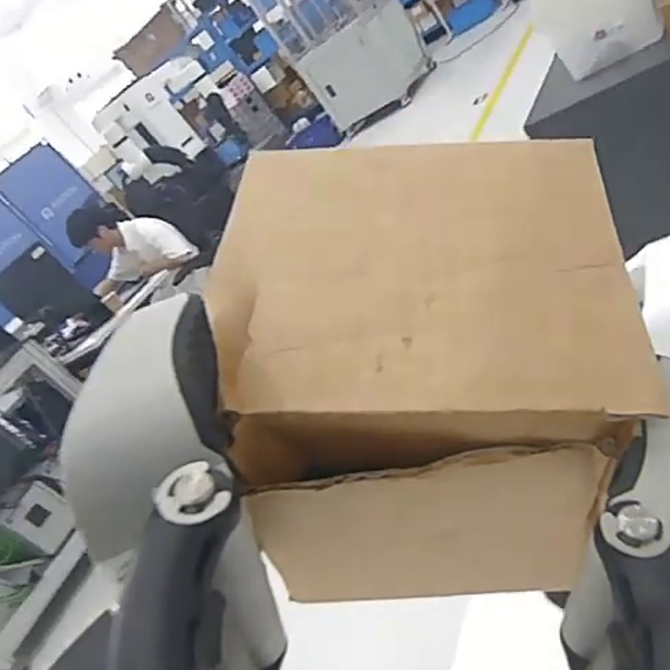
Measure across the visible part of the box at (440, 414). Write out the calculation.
Actual span: about 9.8 cm
Endpoints: (425, 145), (451, 594)
Span in the image = sqrt((451 - 425)^2 + (594 - 145)^2) = 450 px
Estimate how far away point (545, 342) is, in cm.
11.1
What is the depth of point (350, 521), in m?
0.119
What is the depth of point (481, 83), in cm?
525.1
